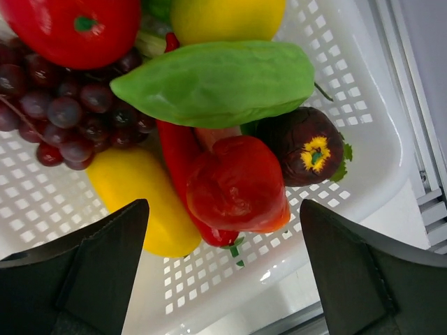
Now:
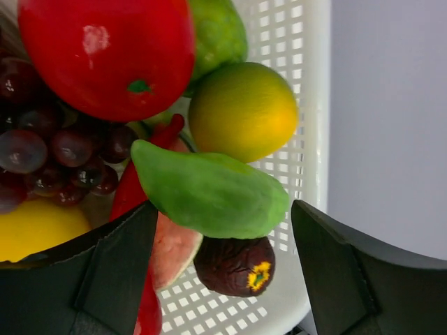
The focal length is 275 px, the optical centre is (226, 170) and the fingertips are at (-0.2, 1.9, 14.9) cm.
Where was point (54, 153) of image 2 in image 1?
[87, 106]
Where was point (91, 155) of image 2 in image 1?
[112, 98]
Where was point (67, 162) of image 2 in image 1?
[98, 110]
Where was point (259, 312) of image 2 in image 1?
[341, 196]
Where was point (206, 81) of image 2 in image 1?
out of view
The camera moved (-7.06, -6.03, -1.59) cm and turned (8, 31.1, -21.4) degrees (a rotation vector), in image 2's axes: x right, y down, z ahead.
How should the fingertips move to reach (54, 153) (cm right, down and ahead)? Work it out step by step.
In image 1: (87, 106)
Lens distortion: small
Without the rotation = (87, 106) rotated by (-8, -31.1, 21.4) degrees = (-130, 13)
Shift in x = -130 - 54 = -184 px
Pixels from centre = -130 - 226 = -356 px
Depth = (focal length * move right - pixels from centre * move ahead) / shift = (275 * (-7.06) - (-356) * (-1.59)) / (-184) = (-1941.5 - 566.04) / (-184) = -2507.54 / (-184) = 13.6 cm
Right of the camera = (x - centre x) * depth / focal length = (54 - 226) * 13.6 / 275 = -8.5 cm
Down from the camera = (y - centre y) * depth / focal length = (153 - 170) * 13.6 / 275 = -0.8 cm
Offset = (right, down, depth) - fingertips = (-8.5, -0.8, 13.6) - (-0.2, 1.9, 14.9) = (-8.3, -2.7, -1.3) cm
Would the fingertips close on that exact spot? no
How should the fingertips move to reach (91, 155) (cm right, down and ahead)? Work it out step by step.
In image 1: (112, 98)
Lens distortion: small
Without the rotation = (112, 98) rotated by (-8, -31.1, 21.4) degrees = (-74, 27)
Shift in x = -74 - 91 = -165 px
Pixels from centre = -74 - 226 = -300 px
Depth = (focal length * move right - pixels from centre * move ahead) / shift = (275 * (-7.06) - (-300) * (-1.59)) / (-165) = (-1941.5 - 477) / (-165) = -2418.5 / (-165) = 14.7 cm
Right of the camera = (x - centre x) * depth / focal length = (91 - 226) * 14.7 / 275 = -7.2 cm
Down from the camera = (y - centre y) * depth / focal length = (155 - 170) * 14.7 / 275 = -0.8 cm
Offset = (right, down, depth) - fingertips = (-7.2, -0.8, 14.7) - (-0.2, 1.9, 14.9) = (-7.0, -2.7, -0.2) cm
Would the fingertips close on that exact spot? no
